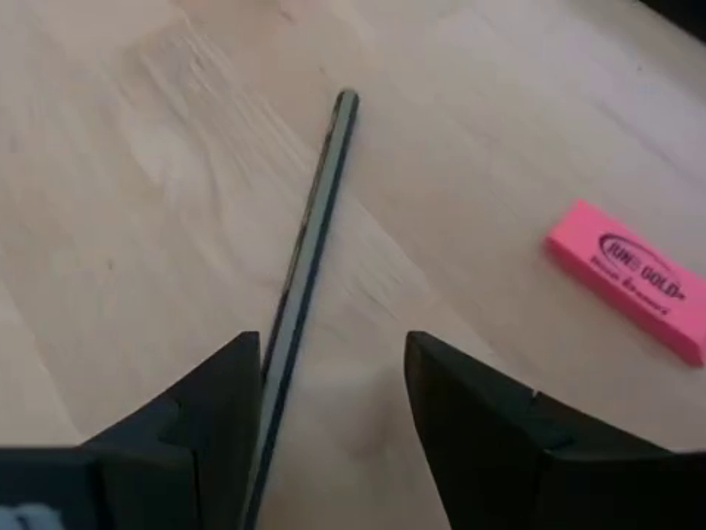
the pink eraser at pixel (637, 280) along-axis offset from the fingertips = 2.1cm.
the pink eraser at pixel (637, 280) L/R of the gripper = Right.
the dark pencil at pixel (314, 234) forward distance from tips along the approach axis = 3.2cm.
